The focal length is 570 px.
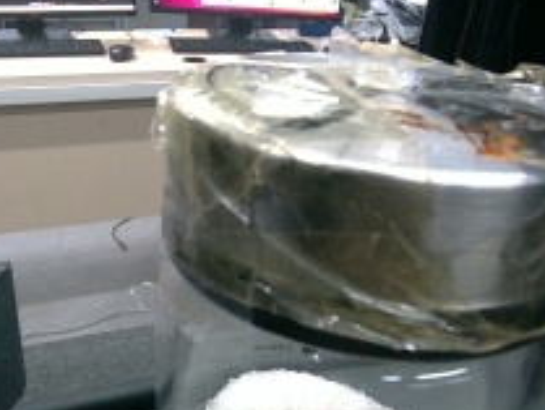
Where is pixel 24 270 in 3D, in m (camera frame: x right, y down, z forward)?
(-0.824, 0.217, 1.833)

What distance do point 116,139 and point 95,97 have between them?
0.123 meters

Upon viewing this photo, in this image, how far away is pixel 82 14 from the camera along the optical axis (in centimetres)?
178.9

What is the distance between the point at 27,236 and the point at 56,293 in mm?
384

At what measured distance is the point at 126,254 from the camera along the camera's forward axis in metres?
1.982

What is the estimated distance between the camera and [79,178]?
4.842 ft

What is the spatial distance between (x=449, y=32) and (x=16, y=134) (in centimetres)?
103.3

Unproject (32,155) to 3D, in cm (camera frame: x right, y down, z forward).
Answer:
(-60.4, -12.4, 140.4)

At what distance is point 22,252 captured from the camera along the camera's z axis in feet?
6.351

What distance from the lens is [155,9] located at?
1.851 meters

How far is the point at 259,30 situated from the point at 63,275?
1069 millimetres

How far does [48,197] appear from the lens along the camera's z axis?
1464 mm

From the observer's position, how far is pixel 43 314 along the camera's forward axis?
5.399 feet

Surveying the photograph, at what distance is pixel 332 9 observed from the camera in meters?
2.014

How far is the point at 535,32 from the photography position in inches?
49.26

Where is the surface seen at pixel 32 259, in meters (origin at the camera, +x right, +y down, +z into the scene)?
(-0.825, 0.188, 1.899)

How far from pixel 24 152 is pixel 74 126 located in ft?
0.454
